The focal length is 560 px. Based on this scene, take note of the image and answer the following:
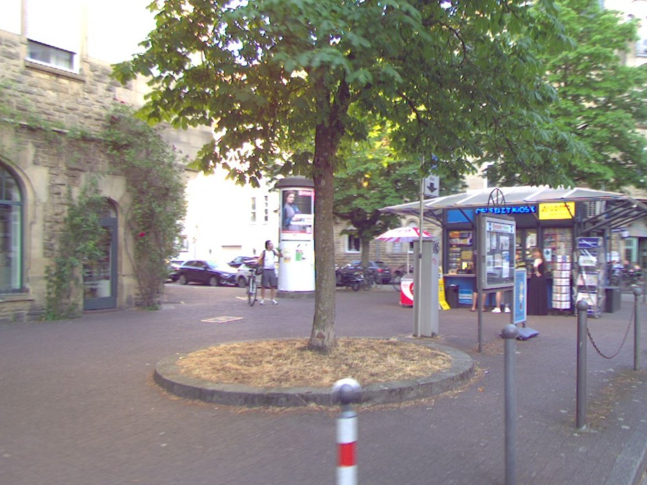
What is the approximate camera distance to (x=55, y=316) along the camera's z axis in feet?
40.9

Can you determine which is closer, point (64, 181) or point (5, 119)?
point (5, 119)

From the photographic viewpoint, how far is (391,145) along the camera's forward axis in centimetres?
981

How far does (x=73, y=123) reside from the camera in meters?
13.1

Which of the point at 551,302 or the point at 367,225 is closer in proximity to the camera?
the point at 551,302

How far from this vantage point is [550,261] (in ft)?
44.1

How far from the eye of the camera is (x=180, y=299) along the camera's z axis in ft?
56.8

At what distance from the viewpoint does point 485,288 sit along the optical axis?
826 centimetres

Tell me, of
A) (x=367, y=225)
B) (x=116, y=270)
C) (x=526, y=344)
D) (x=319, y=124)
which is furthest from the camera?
(x=367, y=225)

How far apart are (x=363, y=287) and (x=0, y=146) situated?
14.5m

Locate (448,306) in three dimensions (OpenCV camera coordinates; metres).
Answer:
(3.33, 1.64, 14.52)

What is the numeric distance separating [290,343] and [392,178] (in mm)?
16207

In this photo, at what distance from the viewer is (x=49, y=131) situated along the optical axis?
12.3 meters

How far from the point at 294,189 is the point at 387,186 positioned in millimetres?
3781

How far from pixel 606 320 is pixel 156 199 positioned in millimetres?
11076

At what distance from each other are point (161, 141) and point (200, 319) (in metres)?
4.89

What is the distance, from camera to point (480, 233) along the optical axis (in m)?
8.26

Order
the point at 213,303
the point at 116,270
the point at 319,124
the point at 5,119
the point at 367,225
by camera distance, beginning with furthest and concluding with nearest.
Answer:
the point at 367,225
the point at 213,303
the point at 116,270
the point at 5,119
the point at 319,124

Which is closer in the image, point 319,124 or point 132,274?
point 319,124

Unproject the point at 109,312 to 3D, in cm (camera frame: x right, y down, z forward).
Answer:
(-493, 158, 1338)

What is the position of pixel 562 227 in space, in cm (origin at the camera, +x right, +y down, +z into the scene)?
(587, -36, 1328)

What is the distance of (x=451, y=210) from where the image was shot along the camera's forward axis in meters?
15.1

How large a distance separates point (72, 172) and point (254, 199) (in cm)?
3343
